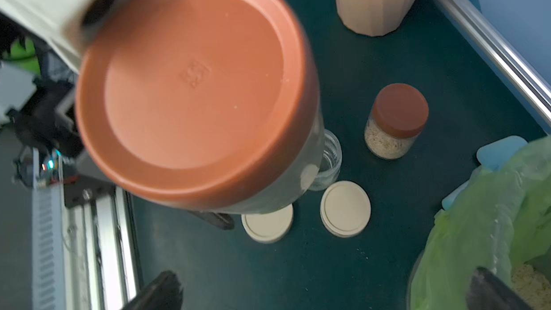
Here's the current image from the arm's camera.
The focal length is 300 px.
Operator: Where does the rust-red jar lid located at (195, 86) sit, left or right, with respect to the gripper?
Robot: left
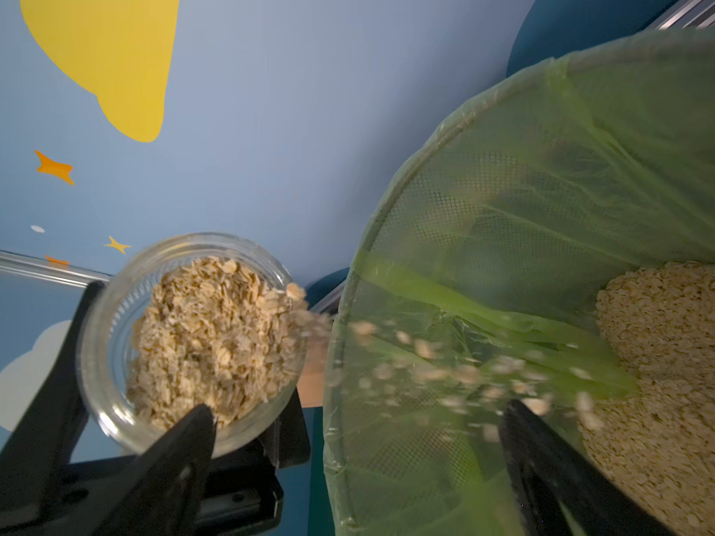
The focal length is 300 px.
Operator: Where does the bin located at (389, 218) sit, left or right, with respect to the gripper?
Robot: right
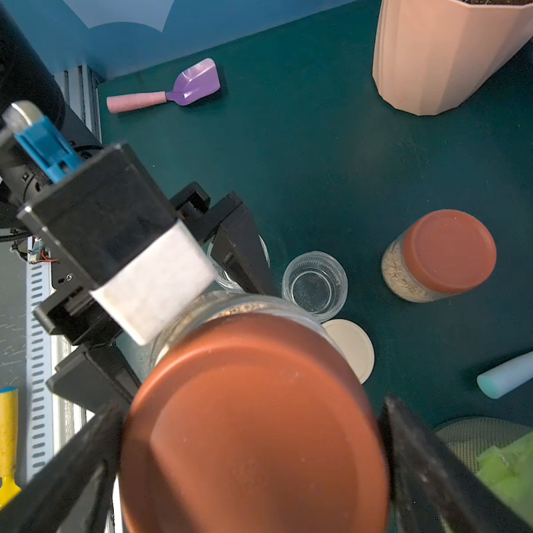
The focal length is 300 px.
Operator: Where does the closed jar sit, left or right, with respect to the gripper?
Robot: right
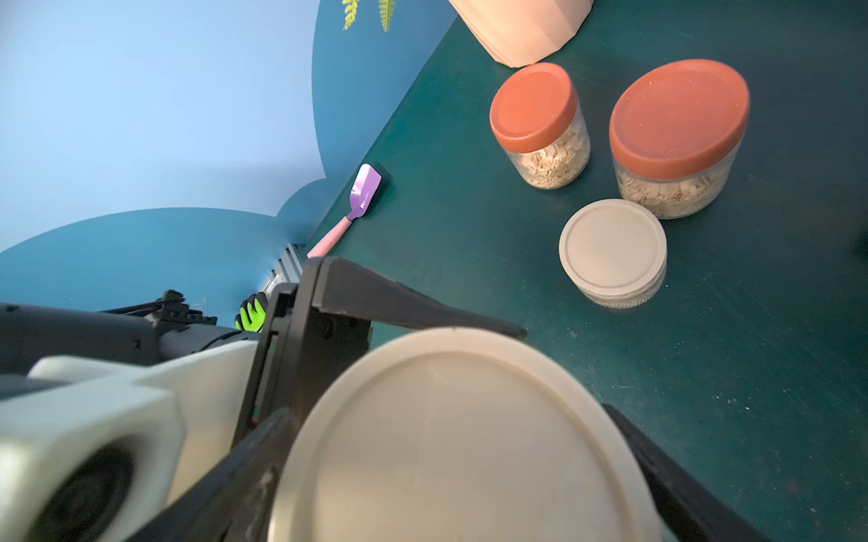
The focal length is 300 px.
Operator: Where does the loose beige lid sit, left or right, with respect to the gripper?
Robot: right
